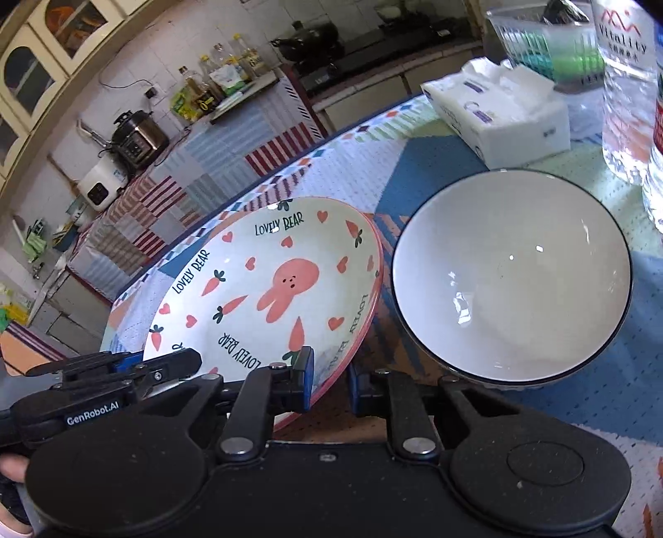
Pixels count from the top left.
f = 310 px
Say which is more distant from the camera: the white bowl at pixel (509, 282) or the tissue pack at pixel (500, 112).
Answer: tissue pack
